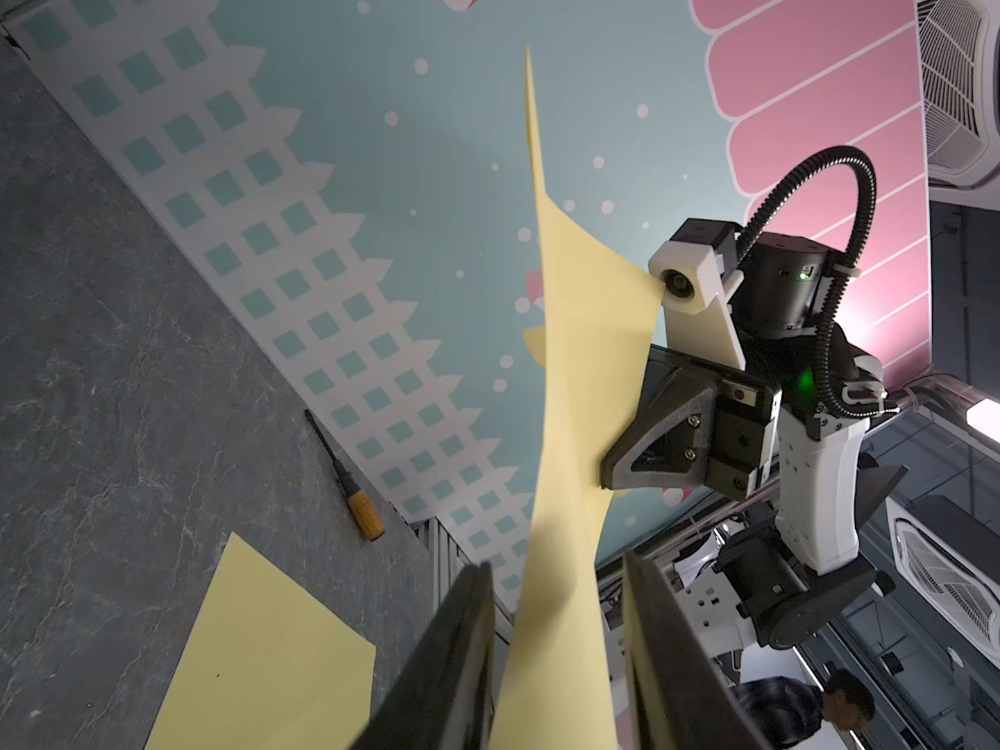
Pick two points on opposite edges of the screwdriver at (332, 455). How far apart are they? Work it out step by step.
Physical span ≈ 15.8 cm
Opposite edges: (309, 410), (377, 538)
Span in pixels = √((377 - 309)² + (538 - 410)²) = 145 px
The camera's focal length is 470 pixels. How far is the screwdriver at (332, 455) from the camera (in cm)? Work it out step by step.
Depth = focal length × physical span / span in pixels = 470 × 15.8 / 145 = 51.2 cm
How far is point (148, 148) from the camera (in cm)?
49.8
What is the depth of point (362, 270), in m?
0.59
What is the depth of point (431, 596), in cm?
62.2
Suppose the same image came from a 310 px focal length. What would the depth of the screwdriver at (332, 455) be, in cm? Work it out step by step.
Depth = focal length × physical span / span in pixels = 310 × 15.8 / 145 = 33.8 cm
